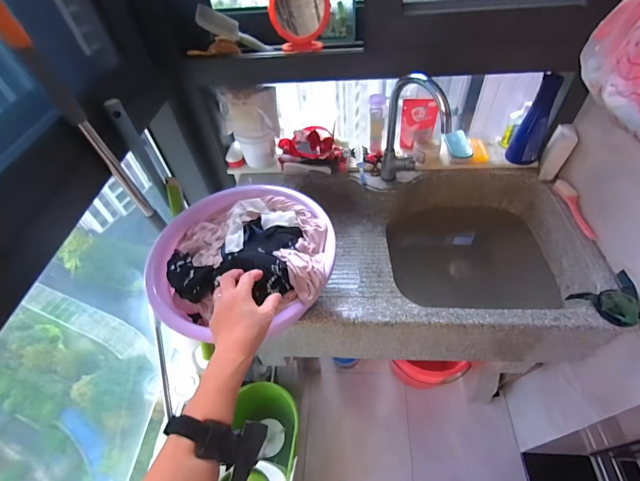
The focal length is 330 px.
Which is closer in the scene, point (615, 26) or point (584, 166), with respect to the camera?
point (615, 26)

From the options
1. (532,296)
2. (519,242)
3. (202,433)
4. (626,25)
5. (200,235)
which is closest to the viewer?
(202,433)

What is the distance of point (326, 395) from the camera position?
1.42 metres

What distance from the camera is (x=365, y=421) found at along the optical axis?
51.88 inches

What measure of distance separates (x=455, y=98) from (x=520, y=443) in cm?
126.9

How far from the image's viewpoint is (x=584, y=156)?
876 mm

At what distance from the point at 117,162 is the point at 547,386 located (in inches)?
53.71

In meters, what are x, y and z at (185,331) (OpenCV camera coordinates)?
(-0.243, 0.163, 0.610)

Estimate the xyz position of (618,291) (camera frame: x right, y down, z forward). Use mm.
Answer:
(652, 111, 713)

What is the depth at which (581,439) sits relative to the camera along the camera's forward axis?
4.001ft

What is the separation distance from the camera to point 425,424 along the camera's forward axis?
4.342 feet

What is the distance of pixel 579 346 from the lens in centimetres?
89.6

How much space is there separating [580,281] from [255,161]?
1.01 meters

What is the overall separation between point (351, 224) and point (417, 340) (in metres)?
0.42

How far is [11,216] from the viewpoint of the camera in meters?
0.51

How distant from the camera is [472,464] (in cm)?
123.1

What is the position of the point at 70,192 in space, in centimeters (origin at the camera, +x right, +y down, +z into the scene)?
(-44.5, -8.7, 60.7)

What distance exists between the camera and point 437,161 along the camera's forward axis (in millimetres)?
1070

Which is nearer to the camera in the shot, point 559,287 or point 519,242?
point 559,287

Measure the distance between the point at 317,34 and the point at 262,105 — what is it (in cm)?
24.8

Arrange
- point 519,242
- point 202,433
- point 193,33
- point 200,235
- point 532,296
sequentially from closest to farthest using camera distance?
point 202,433
point 200,235
point 193,33
point 532,296
point 519,242

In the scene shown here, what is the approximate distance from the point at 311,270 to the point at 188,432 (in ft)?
1.02
